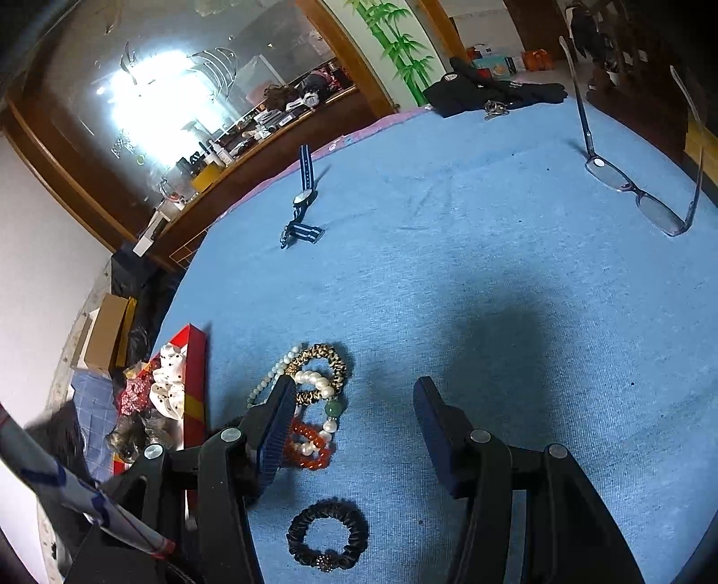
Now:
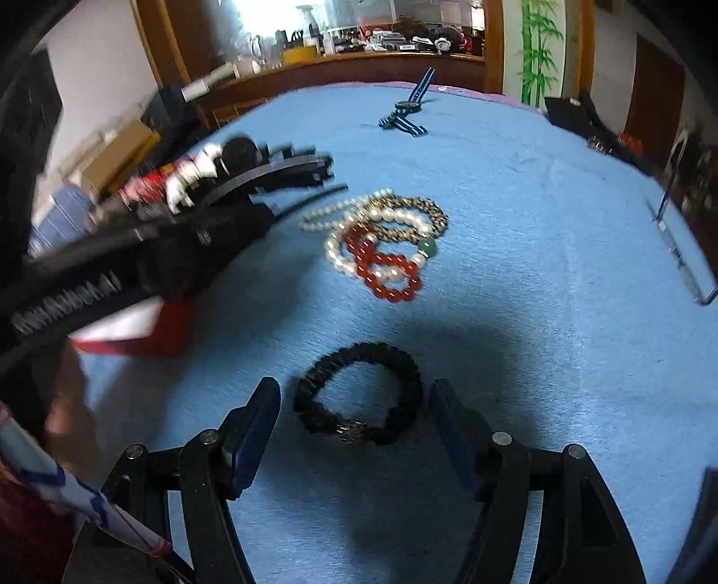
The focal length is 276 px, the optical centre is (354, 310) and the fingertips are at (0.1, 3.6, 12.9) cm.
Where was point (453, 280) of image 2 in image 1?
[364, 425]
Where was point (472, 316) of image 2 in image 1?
[385, 456]
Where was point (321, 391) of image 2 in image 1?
[302, 540]
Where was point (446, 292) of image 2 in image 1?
[360, 439]
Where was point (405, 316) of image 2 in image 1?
[333, 475]
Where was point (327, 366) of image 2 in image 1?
[298, 524]
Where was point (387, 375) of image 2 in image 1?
[336, 523]
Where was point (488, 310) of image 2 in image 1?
[398, 445]
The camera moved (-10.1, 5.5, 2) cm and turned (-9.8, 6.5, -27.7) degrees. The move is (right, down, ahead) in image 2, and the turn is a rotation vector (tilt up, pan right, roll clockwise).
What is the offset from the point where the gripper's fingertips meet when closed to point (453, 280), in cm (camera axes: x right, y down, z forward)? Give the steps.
Same point in image 1: (364, 425)
Lens distortion: small
Without the rotation = (364, 425) rotated by (9.8, -6.5, 27.7) degrees = (292, 360)
Shift in x = 292 - 453 = -161 px
Pixels from centre = 292 - 354 = -62 px
Depth = (focal length · move right - pixels from centre · move ahead) / shift = (276 · (-10.1) - (-62) · 2) / (-161) = (-2787.6 - (-124)) / (-161) = -2663.6 / (-161) = 16.5 cm
Right of the camera ≈ 6.3 cm
Down from the camera ≈ -1.9 cm
From the fingertips = (right, down, depth) - fingertips = (6.3, -1.9, 16.5) - (0.1, 3.6, 12.9) = (6.2, -5.5, 3.6) cm
Would the fingertips close on that exact spot? no
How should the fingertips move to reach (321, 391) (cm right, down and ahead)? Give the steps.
Same point in image 1: (302, 540)
Lens distortion: too large to triangulate
Depth ≈ 13.3 cm
Right of the camera ≈ -1.6 cm
Down from the camera ≈ 4.1 cm
From the fingertips = (right, down, depth) - fingertips = (-1.6, 4.1, 13.3) - (0.1, 3.6, 12.9) = (-1.7, 0.5, 0.4) cm
Would the fingertips close on that exact spot? yes
